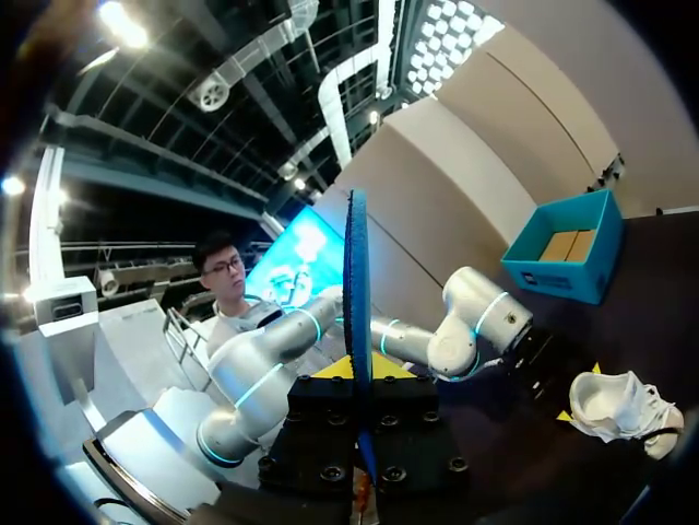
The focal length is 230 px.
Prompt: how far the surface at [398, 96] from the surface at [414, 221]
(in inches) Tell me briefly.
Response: Going straight from the surface at [398, 96] to the surface at [414, 221] covers 263.5 inches.

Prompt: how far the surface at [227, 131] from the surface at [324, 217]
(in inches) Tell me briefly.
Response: Going straight from the surface at [227, 131] to the surface at [324, 217] covers 213.2 inches.

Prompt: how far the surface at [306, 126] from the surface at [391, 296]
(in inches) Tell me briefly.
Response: Going straight from the surface at [306, 126] to the surface at [391, 296] covers 272.3 inches.

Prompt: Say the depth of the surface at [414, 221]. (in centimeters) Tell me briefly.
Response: The surface at [414, 221] has a depth from the camera of 182.5 centimeters.

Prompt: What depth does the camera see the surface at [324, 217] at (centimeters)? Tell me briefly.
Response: The surface at [324, 217] sits 203.1 centimeters from the camera.

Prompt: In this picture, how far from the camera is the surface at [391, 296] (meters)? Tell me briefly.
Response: The depth of the surface at [391, 296] is 2.015 meters.

